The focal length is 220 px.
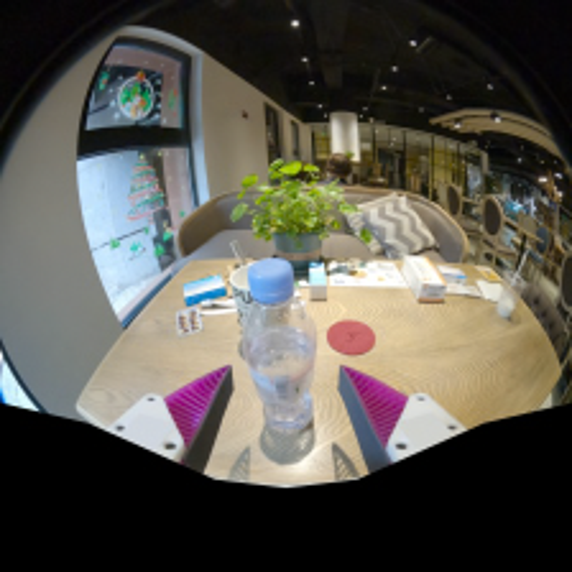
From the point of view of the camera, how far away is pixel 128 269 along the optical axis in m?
1.05

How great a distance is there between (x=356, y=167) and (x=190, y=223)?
14.956ft

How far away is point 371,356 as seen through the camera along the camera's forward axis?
1.123 feet

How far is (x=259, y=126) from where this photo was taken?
8.862 feet

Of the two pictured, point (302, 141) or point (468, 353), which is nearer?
point (468, 353)

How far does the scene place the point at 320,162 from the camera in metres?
5.33

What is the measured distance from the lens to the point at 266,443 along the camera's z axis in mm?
225

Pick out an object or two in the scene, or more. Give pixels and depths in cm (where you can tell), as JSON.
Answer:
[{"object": "round red coaster", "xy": [351, 335], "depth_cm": 38.9}, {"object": "clear plastic water bottle", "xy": [277, 358]}, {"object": "leafy green potted plant", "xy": [302, 205], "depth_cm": 50.6}, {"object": "blue cap", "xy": [271, 279]}, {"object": "large window", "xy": [128, 167]}, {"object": "light wooden tabletop", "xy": [460, 358], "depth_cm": 29.7}]

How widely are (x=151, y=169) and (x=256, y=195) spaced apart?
80.0cm

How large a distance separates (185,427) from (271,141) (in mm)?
4416

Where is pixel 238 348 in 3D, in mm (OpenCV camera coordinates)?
(-86, 112, 377)

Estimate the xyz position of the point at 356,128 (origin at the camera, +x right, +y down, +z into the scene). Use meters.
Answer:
(1.579, -3.578, 4.002)

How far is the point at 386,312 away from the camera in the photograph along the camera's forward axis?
1.443ft

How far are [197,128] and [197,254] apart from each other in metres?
1.16

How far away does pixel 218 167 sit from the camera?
1816 mm

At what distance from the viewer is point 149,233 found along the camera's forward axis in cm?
121.7

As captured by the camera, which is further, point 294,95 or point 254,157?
point 294,95
